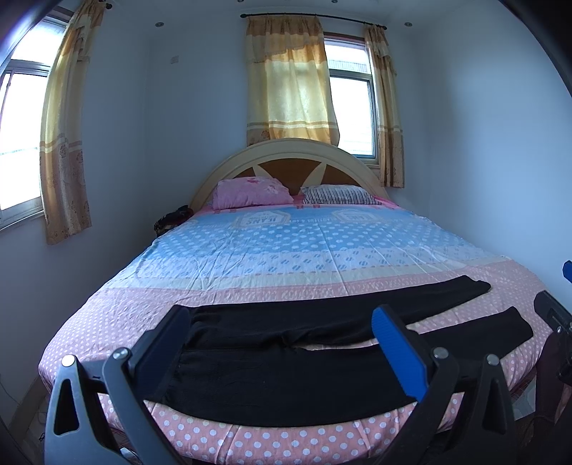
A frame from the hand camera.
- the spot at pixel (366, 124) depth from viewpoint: 1.86 meters.
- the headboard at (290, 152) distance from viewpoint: 1.83 meters.
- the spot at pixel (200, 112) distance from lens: 1.72 meters.
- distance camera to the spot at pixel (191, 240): 0.98 meters.
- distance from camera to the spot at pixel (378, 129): 1.75 meters.
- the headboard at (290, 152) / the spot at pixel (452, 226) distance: 1.78 meters.
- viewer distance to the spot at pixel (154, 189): 1.95 meters.
